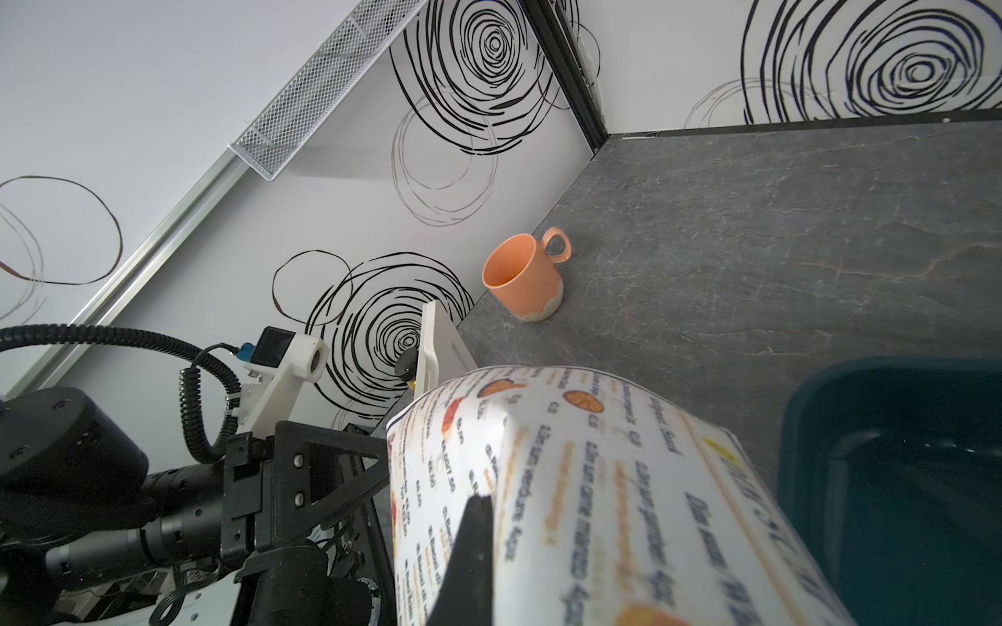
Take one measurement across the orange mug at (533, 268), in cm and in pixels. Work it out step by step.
Actual span ≈ 11.2 cm
Edges: (506, 240), (562, 297)
Span in pixels = sqrt((562 - 506)^2 + (297 - 240)^2) = 80 px
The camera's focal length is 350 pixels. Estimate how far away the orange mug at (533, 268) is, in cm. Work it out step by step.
Distance from the camera = focal length * actual span / span in pixels = 350 * 11.2 / 80 = 49.0 cm
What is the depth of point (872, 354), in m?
0.272
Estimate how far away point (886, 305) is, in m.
0.282
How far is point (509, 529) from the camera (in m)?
0.067
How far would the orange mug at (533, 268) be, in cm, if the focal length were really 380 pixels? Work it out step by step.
Distance from the camera = focal length * actual span / span in pixels = 380 * 11.2 / 80 = 53.2 cm
